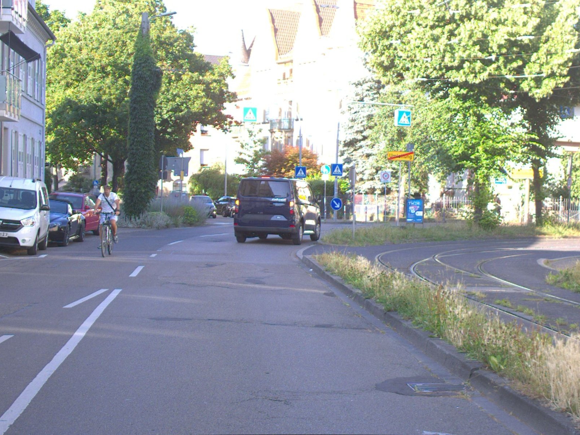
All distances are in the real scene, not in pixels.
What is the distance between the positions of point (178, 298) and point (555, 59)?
31.6 m

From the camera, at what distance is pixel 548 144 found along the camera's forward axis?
1898 inches

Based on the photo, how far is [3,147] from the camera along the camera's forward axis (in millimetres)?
43118

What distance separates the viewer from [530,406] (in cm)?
865

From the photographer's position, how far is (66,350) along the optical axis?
12.1 meters

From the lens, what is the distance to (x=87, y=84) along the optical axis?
7306 cm

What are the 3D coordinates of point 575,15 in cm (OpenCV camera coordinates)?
(1072, -754, 4651)

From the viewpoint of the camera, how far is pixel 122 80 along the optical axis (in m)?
70.0

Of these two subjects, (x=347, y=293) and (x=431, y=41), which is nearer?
(x=347, y=293)

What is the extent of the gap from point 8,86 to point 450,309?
28.0 m

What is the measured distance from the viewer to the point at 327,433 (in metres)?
8.29

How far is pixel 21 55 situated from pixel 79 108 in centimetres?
3174

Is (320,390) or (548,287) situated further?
(548,287)

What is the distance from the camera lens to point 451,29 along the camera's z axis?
46.8 m

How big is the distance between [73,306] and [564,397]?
9.43m

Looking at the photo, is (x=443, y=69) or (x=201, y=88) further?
(x=201, y=88)

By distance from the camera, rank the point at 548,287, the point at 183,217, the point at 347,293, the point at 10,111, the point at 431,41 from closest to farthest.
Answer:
1. the point at 347,293
2. the point at 548,287
3. the point at 10,111
4. the point at 431,41
5. the point at 183,217

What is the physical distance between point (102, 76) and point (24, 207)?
4134 cm

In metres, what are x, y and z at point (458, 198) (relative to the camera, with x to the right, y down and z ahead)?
(10.74, -1.23, 79.33)

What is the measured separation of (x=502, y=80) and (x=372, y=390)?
38.2 meters

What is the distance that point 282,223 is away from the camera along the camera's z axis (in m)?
36.3

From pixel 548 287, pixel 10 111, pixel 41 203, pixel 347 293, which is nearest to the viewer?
pixel 347 293

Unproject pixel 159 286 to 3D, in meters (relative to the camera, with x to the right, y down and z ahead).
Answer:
(-2.12, 1.12, 20.17)
